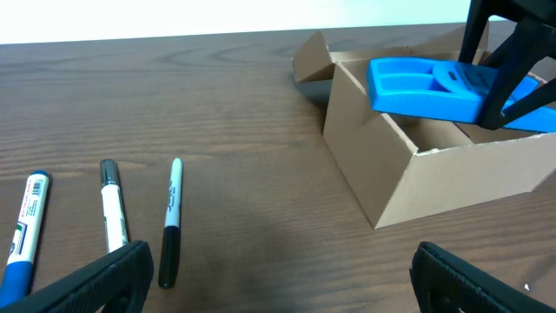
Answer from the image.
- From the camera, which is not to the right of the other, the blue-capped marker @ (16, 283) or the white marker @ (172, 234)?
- The blue-capped marker.
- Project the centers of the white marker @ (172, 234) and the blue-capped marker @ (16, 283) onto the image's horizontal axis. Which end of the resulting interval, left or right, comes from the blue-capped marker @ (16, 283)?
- Left.
